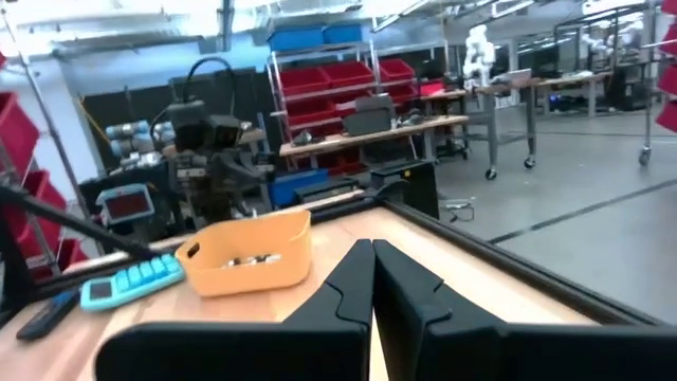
For the orange tray, the width is 190 mm.
